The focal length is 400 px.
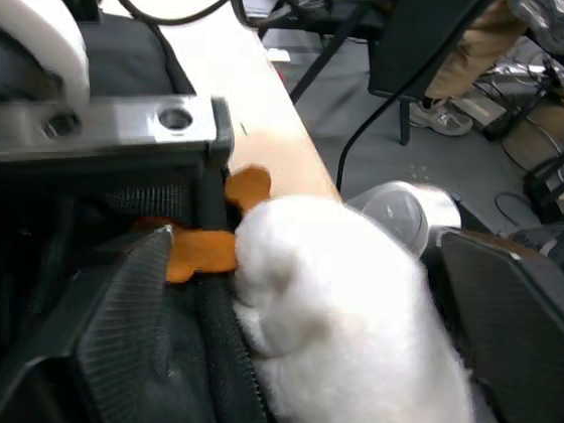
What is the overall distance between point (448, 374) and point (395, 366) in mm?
14

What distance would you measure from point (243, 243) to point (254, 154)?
0.10 m

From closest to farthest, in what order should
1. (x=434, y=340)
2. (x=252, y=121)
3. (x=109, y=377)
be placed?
1. (x=109, y=377)
2. (x=434, y=340)
3. (x=252, y=121)

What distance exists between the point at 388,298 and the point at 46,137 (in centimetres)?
8.6

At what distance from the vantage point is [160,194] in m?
0.13

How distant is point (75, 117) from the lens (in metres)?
0.09

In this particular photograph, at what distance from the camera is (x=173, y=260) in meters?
0.11

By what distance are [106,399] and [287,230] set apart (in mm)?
63

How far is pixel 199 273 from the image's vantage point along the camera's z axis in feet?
0.37

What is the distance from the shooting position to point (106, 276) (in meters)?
0.07

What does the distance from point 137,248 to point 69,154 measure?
0.03m

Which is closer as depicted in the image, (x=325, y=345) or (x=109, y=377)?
(x=109, y=377)

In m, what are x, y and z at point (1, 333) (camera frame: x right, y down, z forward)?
(-0.060, 0.026, 0.081)

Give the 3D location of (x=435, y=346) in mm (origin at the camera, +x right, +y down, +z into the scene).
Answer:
(36, 32, 94)

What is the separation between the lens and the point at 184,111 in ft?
0.33

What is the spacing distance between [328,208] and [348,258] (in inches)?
0.77

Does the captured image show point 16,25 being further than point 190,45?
No

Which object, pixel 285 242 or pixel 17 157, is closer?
pixel 17 157

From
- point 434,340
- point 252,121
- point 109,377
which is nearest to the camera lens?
point 109,377

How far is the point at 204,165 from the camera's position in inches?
4.22

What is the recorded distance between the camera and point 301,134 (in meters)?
0.22

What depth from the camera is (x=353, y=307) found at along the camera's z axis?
9.5 cm

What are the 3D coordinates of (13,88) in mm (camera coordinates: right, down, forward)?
(-58, -27, 81)
